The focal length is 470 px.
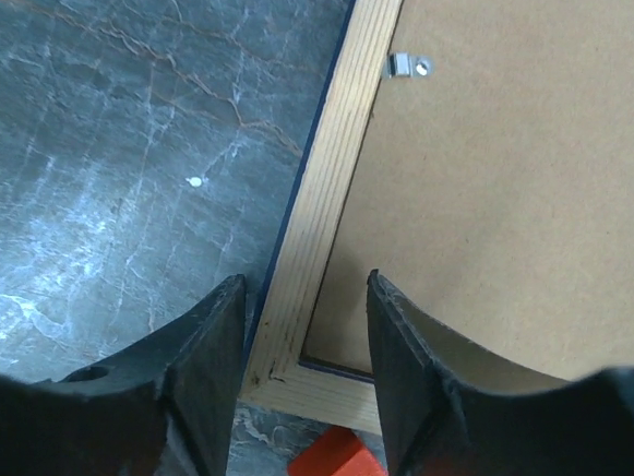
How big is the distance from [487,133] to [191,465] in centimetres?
14.9

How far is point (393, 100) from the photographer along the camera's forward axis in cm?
16.8

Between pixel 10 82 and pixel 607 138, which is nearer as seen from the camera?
pixel 10 82

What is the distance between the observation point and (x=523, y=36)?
179mm

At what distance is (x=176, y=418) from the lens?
74mm

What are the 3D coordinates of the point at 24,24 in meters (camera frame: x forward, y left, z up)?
(0.148, 0.094, 0.069)

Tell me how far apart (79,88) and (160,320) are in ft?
0.26

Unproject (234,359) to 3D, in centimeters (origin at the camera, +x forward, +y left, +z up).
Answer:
(12.7, 2.2, -3.3)

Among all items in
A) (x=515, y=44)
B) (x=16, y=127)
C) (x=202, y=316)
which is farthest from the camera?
(x=515, y=44)

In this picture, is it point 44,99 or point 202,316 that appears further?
point 44,99

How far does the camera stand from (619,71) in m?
0.19

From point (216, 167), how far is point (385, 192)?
59 mm

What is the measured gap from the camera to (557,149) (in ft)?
0.59

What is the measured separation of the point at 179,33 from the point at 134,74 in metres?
0.02

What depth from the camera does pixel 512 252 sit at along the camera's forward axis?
0.587ft

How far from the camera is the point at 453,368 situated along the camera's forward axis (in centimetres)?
7.7

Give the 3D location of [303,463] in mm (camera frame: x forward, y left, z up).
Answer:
(155, 4, -74)

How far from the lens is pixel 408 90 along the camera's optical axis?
0.17m

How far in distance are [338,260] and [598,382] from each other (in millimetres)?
126

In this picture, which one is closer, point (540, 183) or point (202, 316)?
point (202, 316)

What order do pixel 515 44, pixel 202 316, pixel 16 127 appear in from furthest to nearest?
pixel 515 44
pixel 16 127
pixel 202 316

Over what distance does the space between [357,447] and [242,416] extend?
0.04m

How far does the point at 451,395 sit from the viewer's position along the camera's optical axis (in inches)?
2.52
